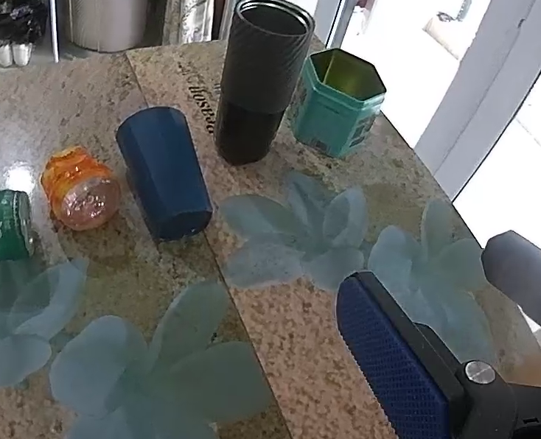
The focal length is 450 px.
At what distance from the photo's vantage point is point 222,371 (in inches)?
14.45

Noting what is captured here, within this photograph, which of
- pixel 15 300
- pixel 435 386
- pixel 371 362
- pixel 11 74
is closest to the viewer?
pixel 435 386

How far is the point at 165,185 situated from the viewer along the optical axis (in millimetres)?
388

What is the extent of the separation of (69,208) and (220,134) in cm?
18.3

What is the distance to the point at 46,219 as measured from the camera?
0.397 meters

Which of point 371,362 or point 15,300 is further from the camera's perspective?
point 15,300

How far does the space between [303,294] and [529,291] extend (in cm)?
31.8

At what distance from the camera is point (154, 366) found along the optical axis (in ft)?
1.156

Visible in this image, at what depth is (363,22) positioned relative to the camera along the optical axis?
1987 mm

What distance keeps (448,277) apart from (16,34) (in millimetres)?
1687

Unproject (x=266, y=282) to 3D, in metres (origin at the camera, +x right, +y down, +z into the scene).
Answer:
(-0.003, 0.059, 0.427)

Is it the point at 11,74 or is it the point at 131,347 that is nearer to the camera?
the point at 131,347

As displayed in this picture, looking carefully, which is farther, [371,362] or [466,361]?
[466,361]

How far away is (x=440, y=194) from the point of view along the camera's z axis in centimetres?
56.3

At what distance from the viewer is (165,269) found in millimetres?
405

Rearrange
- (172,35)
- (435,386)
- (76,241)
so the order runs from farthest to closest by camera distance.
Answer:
1. (172,35)
2. (76,241)
3. (435,386)

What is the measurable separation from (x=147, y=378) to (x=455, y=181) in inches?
35.74

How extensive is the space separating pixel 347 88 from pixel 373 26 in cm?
164.6

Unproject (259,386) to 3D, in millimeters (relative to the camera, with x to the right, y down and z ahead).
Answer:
(-4, 142, 368)

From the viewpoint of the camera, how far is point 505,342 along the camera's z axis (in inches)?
18.05

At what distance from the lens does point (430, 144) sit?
1.061m

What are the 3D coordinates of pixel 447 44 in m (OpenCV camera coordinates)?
(1.097, -0.961, 2.406)

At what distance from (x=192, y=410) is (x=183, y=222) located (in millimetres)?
165
